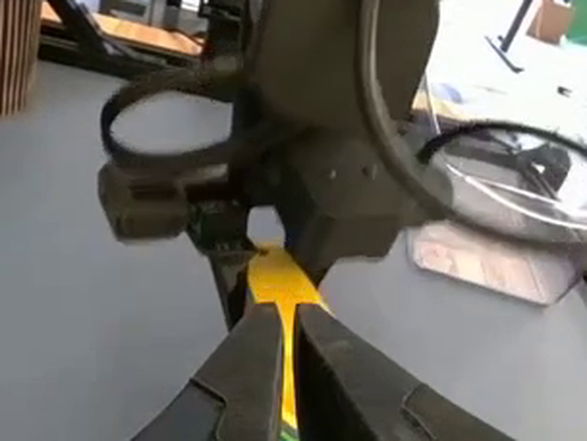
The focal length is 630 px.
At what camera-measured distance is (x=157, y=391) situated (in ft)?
1.177

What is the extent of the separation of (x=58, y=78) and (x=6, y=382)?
15.98 inches

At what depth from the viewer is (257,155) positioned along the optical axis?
269mm

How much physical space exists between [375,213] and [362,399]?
7.00 inches

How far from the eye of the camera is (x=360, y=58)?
19.0 centimetres

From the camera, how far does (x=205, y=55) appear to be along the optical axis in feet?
2.369

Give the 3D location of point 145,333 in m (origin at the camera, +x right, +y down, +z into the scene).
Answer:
(-0.095, 0.072, 0.395)

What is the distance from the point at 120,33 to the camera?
76.6 centimetres

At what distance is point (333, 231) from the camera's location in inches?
9.59

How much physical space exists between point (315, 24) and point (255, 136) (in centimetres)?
8.0

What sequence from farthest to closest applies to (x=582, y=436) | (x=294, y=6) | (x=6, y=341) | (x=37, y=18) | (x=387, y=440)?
(x=37, y=18)
(x=582, y=436)
(x=6, y=341)
(x=294, y=6)
(x=387, y=440)

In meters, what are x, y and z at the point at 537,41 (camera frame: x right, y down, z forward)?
(1.632, -1.200, 4.430)

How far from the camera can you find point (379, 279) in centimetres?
51.9

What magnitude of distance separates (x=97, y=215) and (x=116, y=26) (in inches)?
15.48

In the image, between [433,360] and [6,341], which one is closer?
[6,341]

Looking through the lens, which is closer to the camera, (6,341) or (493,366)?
(6,341)

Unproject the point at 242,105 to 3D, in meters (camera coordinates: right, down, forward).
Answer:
(-0.022, -0.048, 0.269)

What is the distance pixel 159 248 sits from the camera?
1.537 feet

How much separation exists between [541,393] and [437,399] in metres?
0.423

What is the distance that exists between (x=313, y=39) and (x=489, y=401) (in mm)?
324

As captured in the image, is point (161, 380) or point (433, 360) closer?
point (161, 380)

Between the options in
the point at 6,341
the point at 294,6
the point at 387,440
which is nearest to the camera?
the point at 387,440

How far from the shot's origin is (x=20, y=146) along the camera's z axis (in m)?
0.531
